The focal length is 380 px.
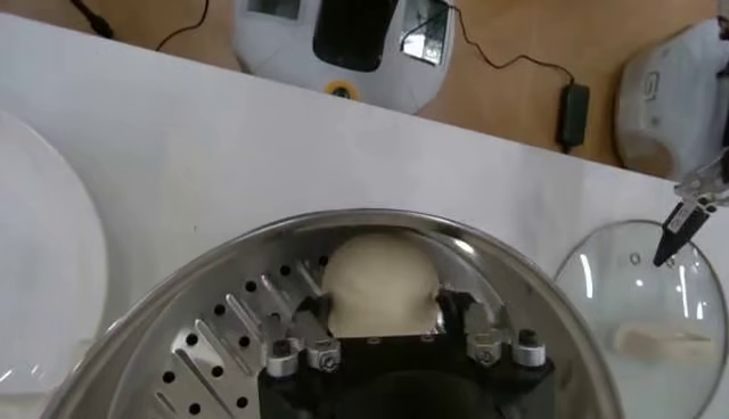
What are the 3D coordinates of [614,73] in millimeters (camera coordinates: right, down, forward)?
(918, -534, 1382)

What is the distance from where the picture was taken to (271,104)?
37.4 centimetres

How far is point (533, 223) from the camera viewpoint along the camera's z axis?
0.450 metres

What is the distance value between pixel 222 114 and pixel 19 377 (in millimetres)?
289

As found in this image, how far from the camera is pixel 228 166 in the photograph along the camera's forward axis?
367mm

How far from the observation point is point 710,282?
483mm

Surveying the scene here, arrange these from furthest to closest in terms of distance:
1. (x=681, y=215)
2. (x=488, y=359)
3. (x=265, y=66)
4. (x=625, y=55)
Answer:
(x=625, y=55)
(x=265, y=66)
(x=681, y=215)
(x=488, y=359)

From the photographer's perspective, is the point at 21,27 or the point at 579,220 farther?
the point at 579,220

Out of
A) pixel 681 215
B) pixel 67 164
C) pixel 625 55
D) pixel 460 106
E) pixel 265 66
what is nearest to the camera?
pixel 67 164

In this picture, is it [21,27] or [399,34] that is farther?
[399,34]

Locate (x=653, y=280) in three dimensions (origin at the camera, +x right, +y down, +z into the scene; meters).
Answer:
(0.362, 0.081, 0.471)

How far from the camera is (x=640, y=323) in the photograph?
0.452 metres

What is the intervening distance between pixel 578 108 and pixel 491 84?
328 millimetres

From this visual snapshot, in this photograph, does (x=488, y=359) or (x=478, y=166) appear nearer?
(x=488, y=359)

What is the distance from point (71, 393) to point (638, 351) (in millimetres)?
504

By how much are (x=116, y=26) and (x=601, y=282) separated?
1243 mm

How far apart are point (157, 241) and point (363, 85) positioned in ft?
2.238

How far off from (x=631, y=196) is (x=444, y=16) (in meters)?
0.716

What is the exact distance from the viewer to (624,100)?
133.8 centimetres

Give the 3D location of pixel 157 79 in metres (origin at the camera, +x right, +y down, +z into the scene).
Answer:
(-0.197, -0.129, 0.348)

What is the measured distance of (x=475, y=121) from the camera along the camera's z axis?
4.060ft

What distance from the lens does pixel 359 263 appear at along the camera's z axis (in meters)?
0.239

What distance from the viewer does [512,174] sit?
442 mm
